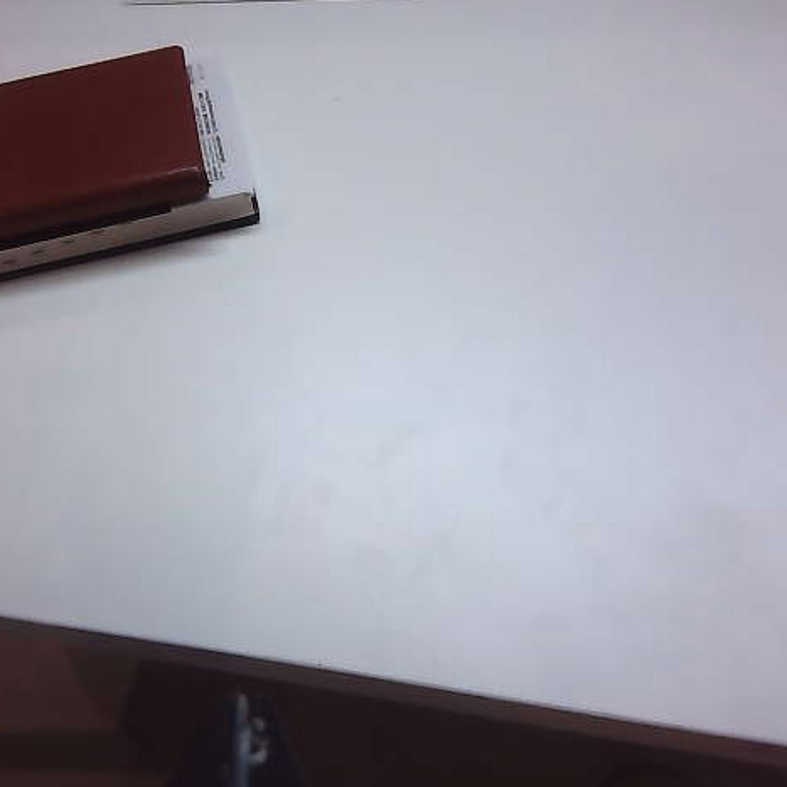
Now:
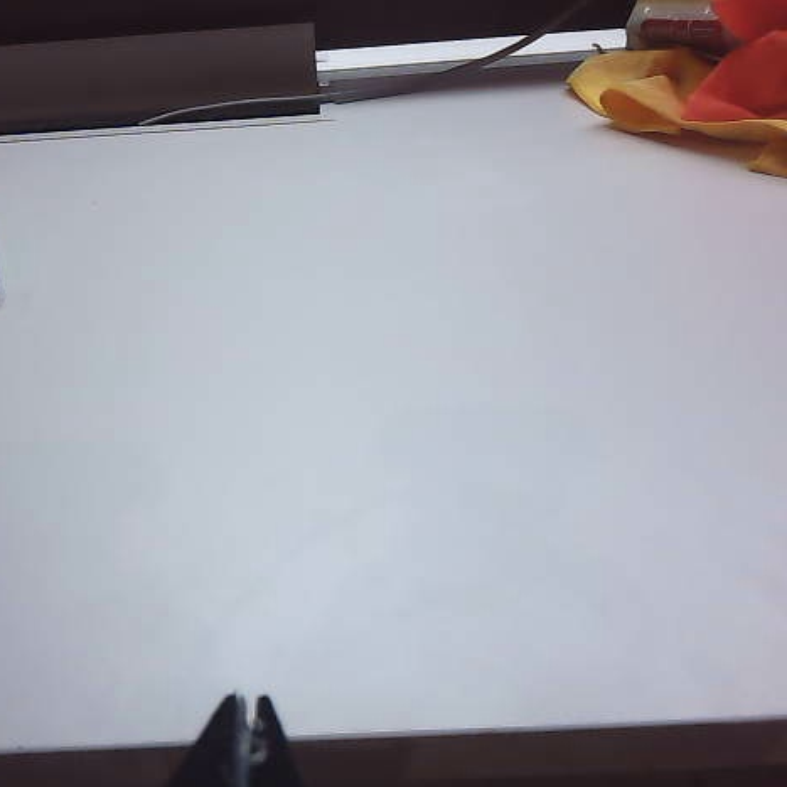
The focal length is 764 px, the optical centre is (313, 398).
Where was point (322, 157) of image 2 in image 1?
[577, 53]
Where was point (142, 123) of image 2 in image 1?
out of view
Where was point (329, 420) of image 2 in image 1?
[562, 412]
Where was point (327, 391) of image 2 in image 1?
[562, 378]
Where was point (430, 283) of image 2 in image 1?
[680, 255]
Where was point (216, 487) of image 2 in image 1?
[456, 469]
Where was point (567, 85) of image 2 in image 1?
out of view
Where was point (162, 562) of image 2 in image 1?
[411, 535]
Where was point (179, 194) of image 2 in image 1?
[422, 95]
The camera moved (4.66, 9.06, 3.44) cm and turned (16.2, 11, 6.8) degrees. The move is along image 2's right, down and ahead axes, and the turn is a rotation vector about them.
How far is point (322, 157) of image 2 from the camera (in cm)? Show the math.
In image 1: (577, 53)
Lens distortion: small
Without the rotation = (577, 53) rotated by (-16.2, -11, -6.8) degrees = (381, 281)
Shift in y = 281 - 157 = 124 px
Pixels from centre = 281 - 398 = -117 px
Depth = (focal length * move down - pixels from centre * move ahead) / shift = (764 * 9.06 - (-117) * 3.44) / 124 = (6921.84 - (-402.48)) / 124 = 7324.32 / 124 = 59.1 cm
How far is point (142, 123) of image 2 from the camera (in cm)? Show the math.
In image 1: out of view, so can't triangulate
Depth ~ 67.6 cm
